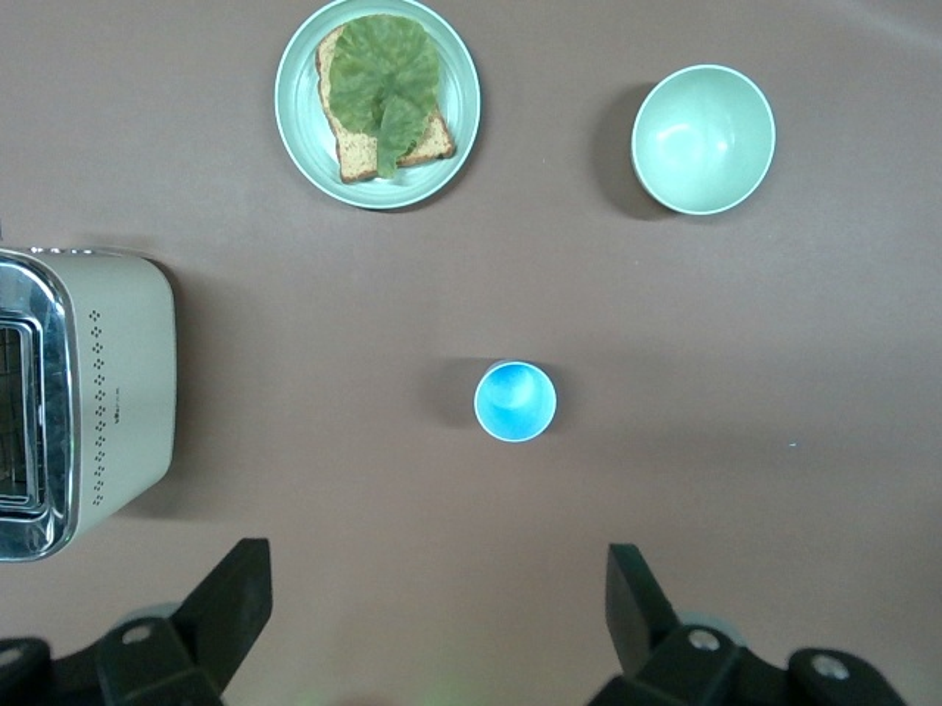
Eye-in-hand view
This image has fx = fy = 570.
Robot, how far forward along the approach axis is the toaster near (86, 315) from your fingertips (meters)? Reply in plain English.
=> The approach-axis offset between the TCP and the toaster near (86, 315) is 0.293 m.
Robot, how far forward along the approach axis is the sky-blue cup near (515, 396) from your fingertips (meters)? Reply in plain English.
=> The approach-axis offset between the TCP and the sky-blue cup near (515, 396) is 0.446 m.
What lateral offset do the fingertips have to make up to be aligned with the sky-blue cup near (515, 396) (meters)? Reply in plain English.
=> Seen from the wrist camera, the sky-blue cup near (515, 396) is offset from the fingertips by 0.052 m right.
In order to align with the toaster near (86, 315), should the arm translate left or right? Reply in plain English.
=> Horizontally, the toaster near (86, 315) is offset from the gripper to the left.
